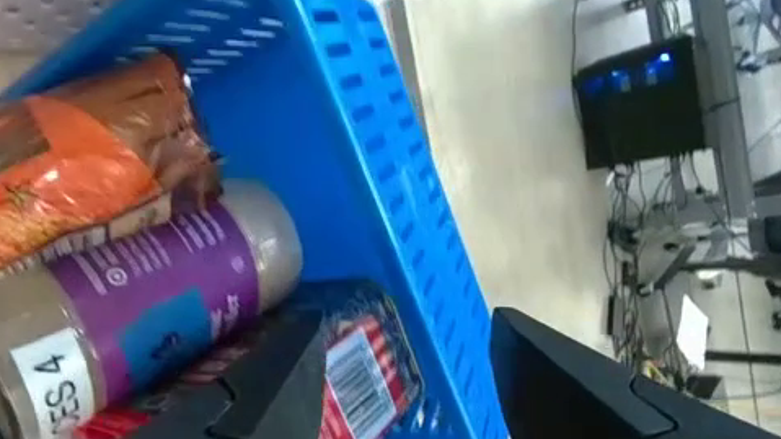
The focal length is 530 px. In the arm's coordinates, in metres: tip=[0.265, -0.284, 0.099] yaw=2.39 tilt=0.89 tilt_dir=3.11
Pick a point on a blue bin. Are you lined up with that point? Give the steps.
Blue bin: at (374, 201)
Spot straight below the gripper: (272, 337)
Offset right in the picture ≈ -0.010 m (as if seen from straight overhead; perspective puts the point's pixel right of the landing spot)
Offset up in the picture ≈ 0.027 m
Picture right, in the arm's axes = (cos(yaw), sin(yaw)) = (cos(2.39), sin(2.39)) = (-0.731, 0.683)
Picture up, in the arm's axes = (-sin(yaw), cos(yaw)) = (-0.683, -0.731)
Move = offset right · picture right + offset up · picture up = -0.010 · (-0.731, 0.683) + 0.027 · (-0.683, -0.731) = (-0.011, -0.027) m
Target = tip + move = (0.265, -0.284) + (-0.011, -0.027) = (0.254, -0.311) m
Length of the move = √((-0.011)² + (-0.027)²) = 0.029 m
Lined up (within 0.02 m)? 0.029 ≥ 0.02, so no
